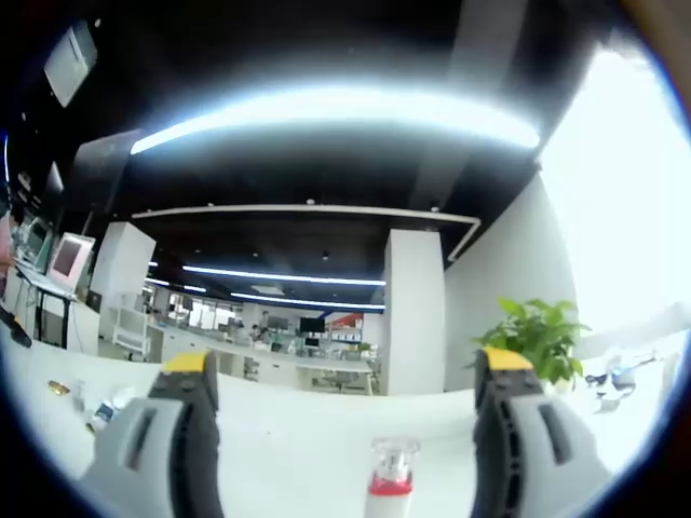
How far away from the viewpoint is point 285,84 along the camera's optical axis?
4.812ft

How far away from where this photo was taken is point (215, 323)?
15.626 ft

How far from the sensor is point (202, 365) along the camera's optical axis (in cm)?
6.9

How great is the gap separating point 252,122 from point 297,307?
14.887 feet

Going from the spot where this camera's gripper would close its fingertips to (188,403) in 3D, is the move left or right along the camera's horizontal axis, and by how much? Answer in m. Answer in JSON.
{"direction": "left", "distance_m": 0.059}

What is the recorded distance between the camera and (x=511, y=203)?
209.1cm

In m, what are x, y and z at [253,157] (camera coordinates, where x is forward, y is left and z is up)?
(2.262, 1.034, 1.122)

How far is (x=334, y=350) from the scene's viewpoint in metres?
4.939

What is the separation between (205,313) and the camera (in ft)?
15.756

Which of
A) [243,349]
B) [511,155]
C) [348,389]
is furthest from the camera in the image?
[348,389]

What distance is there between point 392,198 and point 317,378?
3169 mm

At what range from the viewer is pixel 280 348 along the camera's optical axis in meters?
4.910

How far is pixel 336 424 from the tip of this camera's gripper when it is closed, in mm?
597

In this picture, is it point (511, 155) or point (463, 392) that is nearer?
point (463, 392)

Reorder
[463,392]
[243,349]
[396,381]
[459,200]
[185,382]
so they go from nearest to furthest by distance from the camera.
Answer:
[185,382]
[463,392]
[396,381]
[459,200]
[243,349]

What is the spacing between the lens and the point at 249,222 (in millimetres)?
3390

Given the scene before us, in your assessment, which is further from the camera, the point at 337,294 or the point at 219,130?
the point at 337,294

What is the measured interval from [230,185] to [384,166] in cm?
200.5

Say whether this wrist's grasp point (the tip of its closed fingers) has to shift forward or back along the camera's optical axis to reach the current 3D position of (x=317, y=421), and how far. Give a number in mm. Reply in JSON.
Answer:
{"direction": "forward", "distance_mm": 416}

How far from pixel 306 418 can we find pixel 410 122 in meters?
2.164

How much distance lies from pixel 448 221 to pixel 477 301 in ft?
4.074

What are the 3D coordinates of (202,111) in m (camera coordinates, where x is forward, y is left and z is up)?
(1.617, 1.438, 1.462)

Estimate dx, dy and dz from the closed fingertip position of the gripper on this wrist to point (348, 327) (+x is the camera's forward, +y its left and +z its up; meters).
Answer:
(5.095, -0.087, -1.665)

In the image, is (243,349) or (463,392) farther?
(243,349)

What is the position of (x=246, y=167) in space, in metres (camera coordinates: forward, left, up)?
(2.404, 1.170, 1.055)

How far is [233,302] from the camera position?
5141 millimetres

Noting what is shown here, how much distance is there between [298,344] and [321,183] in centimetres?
388.5
